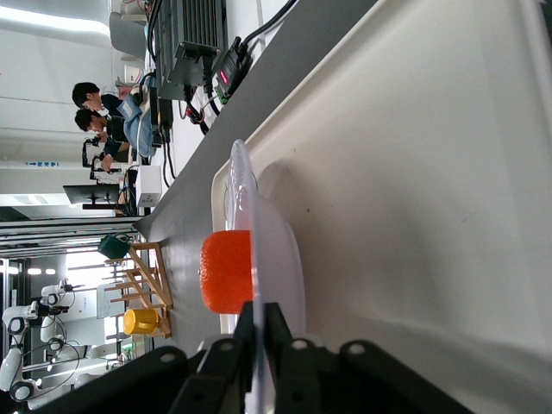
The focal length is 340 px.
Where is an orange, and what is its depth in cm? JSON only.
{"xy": [225, 263], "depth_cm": 20.3}
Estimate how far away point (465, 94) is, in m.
0.132
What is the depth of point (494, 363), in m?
0.124
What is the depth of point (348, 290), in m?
0.202
